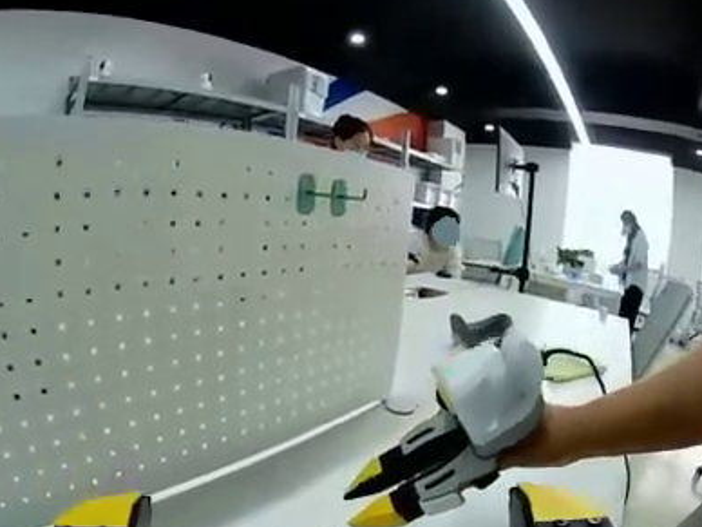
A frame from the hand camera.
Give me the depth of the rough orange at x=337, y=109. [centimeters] I don't see any rough orange in this image.
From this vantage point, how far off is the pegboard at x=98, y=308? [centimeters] About 26cm from the camera.
